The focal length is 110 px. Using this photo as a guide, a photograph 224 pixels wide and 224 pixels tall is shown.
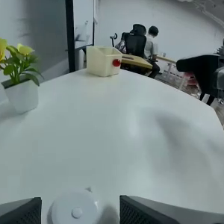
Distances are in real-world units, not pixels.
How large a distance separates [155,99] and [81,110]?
235 mm

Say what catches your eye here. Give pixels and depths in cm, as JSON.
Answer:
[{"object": "small round white tape measure", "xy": [75, 216], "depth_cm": 6.4}]

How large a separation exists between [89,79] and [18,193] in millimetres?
402

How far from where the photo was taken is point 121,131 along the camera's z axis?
0.210 meters

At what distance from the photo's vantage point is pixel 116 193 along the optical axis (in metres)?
0.113

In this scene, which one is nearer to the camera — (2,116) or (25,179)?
(25,179)

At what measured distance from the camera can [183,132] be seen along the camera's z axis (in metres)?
0.251

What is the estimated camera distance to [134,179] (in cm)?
13.5

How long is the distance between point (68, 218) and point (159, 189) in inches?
4.80

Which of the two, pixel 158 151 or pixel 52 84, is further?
pixel 52 84

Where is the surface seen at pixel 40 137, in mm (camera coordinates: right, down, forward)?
(-117, 39, 158)

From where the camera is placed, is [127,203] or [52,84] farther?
[52,84]

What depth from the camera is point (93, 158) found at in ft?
0.487

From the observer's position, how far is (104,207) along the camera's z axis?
0.097m

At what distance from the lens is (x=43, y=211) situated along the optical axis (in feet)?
0.242

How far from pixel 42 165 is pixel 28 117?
127 mm

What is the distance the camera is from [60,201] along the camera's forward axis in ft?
0.211

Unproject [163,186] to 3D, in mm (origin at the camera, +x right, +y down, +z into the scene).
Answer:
(77, 96, 135)
